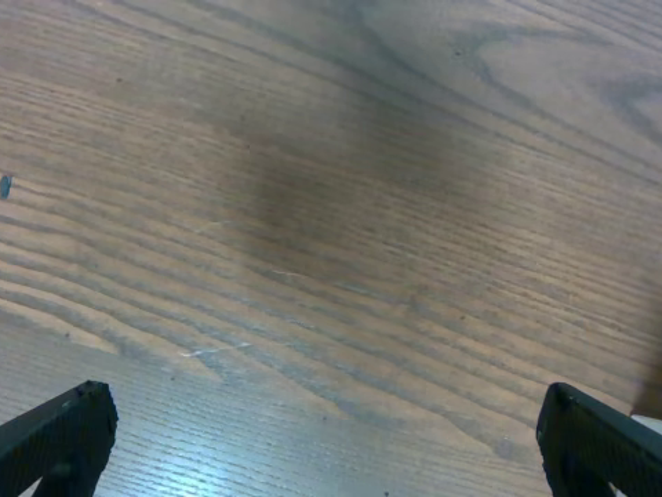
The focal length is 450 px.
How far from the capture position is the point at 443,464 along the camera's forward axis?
254 mm

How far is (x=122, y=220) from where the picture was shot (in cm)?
25.8

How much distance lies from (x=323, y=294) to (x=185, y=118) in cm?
13.7

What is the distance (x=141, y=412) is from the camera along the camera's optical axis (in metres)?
0.242

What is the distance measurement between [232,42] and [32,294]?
0.194 metres

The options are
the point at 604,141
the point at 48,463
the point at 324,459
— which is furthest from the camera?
the point at 604,141

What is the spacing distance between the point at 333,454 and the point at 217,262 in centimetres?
12.7

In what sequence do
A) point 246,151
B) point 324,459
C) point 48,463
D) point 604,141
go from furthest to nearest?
point 604,141, point 246,151, point 324,459, point 48,463

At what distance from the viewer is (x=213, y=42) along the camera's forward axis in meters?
0.284

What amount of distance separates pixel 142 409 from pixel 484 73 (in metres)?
0.296

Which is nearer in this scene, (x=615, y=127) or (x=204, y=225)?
(x=204, y=225)

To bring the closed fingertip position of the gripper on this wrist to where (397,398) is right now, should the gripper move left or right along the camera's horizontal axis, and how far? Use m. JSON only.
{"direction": "right", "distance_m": 0.042}

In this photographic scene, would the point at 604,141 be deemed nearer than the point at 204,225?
No

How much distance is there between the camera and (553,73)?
0.306 meters

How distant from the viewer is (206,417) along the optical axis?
0.245 m

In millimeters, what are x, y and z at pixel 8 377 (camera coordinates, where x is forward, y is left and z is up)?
(237, 176, -70)

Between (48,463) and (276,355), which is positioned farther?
(276,355)

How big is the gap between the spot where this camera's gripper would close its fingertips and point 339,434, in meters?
0.171

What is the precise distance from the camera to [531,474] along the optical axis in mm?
258

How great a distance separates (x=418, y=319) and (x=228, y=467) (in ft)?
0.443

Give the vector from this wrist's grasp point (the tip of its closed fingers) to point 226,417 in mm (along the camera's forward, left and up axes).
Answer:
(151, 54, -60)

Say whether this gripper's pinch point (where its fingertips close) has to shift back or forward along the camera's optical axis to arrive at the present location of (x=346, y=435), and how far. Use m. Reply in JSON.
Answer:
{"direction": "forward", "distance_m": 0.156}

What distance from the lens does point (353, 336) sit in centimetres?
26.1

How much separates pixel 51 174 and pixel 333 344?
0.634 ft

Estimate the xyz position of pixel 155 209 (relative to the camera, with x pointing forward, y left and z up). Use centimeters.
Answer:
(26.2, 10.4, 2.3)

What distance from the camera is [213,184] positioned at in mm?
268

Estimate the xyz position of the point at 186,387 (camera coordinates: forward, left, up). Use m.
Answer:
(0.246, 0.080, -0.077)
